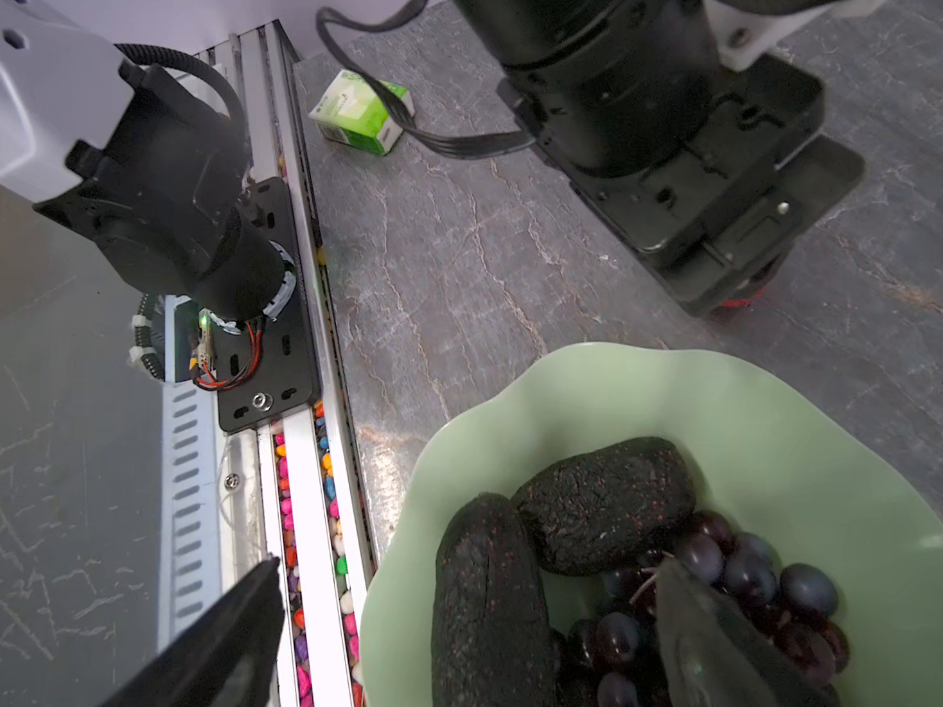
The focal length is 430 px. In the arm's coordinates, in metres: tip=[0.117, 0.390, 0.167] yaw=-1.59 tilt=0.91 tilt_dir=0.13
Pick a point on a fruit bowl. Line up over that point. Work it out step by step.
Fruit bowl: at (784, 472)
Spot straight below the gripper: (501, 570)
Error right in the image ≈ 0.122 m
Error up in the image ≈ 0.035 m
Image right, in the arm's axes = (cos(yaw), sin(yaw)) = (cos(-1.59), sin(-1.59)) = (-0.019, -1.000)
Image up, in the arm's axes = (-sin(yaw), cos(yaw)) = (1.000, -0.019)
Move = error right * image right + error up * image up = 0.122 * (-0.019, -1.000) + 0.035 * (1.000, -0.019) = (0.033, -0.123) m
Goal = tip + move = (0.117, 0.390) + (0.033, -0.123) = (0.150, 0.267) m
Length of the move = sqrt(0.033^2 + (-0.123)^2) = 0.127 m
Lined up already (within 0.02 m)? 0.127 >= 0.02, so no
